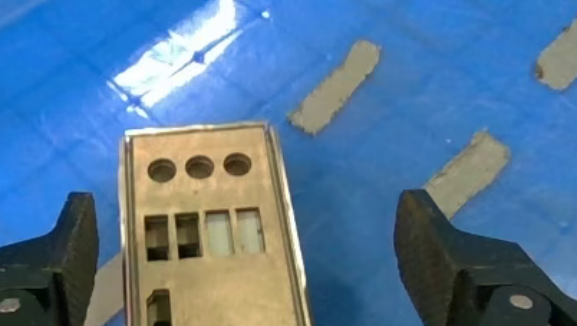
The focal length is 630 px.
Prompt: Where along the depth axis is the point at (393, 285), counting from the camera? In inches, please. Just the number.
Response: 6.9

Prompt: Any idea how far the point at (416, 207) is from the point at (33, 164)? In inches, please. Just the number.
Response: 4.5

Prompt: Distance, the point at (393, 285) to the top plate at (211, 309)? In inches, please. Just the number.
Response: 2.1

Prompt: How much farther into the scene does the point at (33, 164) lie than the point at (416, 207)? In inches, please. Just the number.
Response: 1.2

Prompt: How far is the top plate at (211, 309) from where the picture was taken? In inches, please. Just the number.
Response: 5.9

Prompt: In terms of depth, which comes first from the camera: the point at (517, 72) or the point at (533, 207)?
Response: point at (533, 207)

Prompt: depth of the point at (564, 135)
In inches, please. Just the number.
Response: 8.2

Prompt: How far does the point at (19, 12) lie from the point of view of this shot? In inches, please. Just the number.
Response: 8.6

